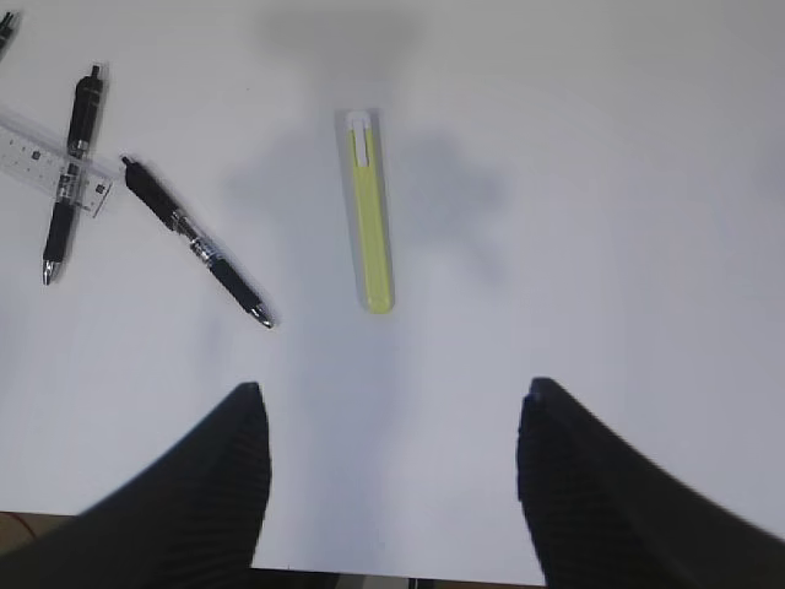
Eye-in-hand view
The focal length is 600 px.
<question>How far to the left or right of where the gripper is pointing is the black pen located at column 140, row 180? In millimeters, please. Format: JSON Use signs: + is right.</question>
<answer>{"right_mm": -155}</answer>
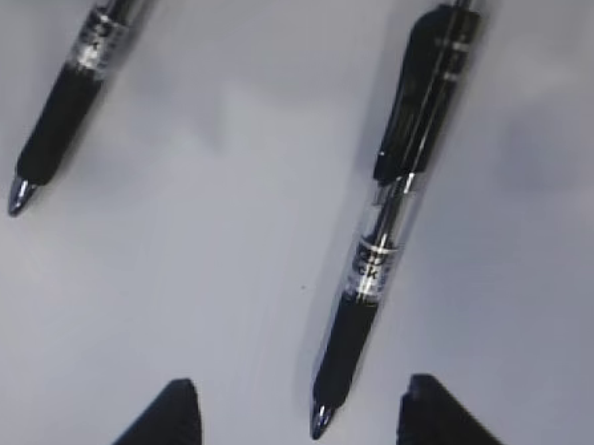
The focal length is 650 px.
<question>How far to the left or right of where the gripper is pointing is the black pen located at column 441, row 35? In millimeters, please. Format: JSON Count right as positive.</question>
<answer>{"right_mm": 39}</answer>
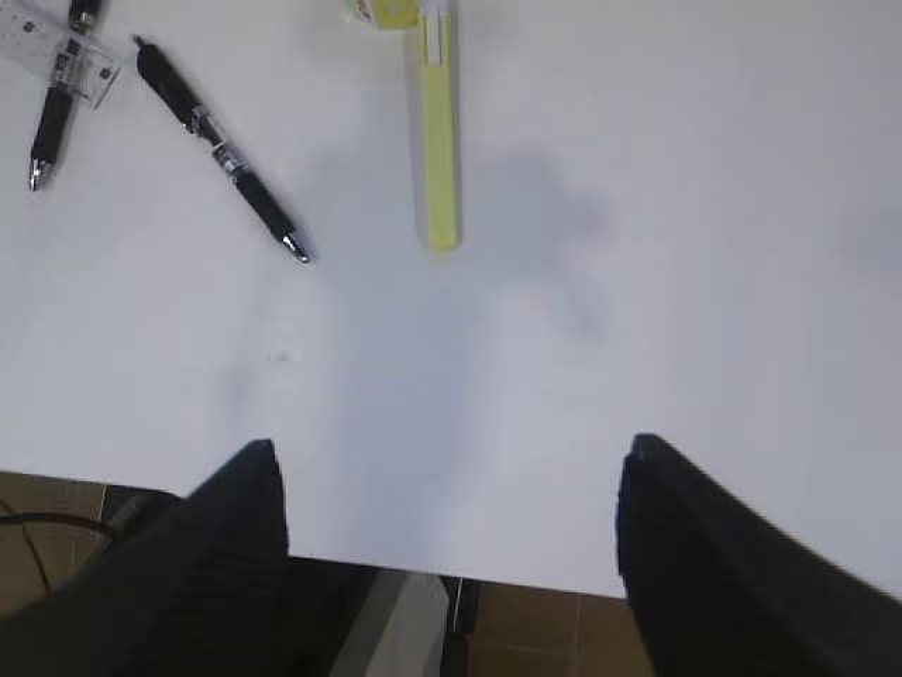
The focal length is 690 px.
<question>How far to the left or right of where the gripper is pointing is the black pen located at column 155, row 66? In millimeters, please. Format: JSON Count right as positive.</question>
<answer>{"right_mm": -144}</answer>
